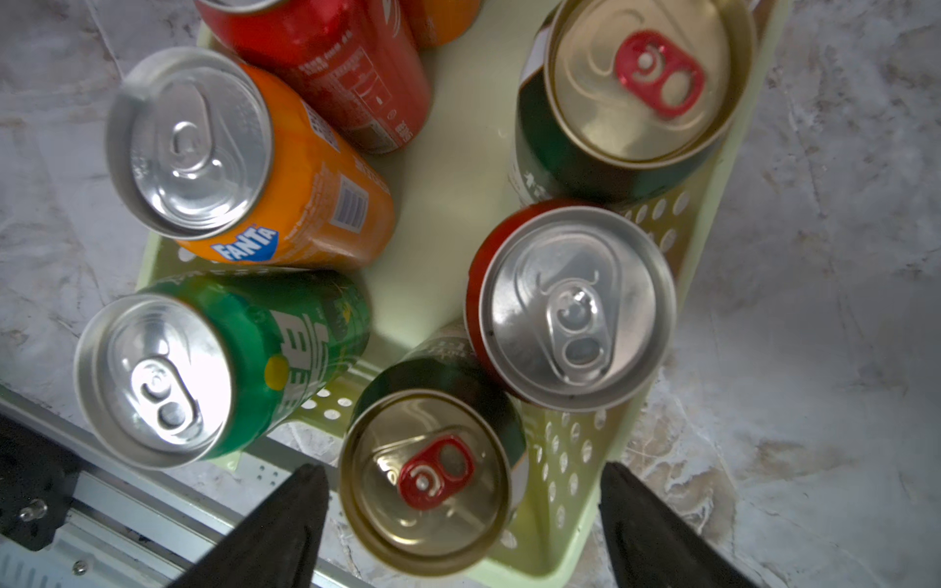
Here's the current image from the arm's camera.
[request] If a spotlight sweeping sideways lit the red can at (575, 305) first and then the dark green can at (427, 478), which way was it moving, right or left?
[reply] left
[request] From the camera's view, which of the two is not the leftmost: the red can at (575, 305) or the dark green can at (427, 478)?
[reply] the red can
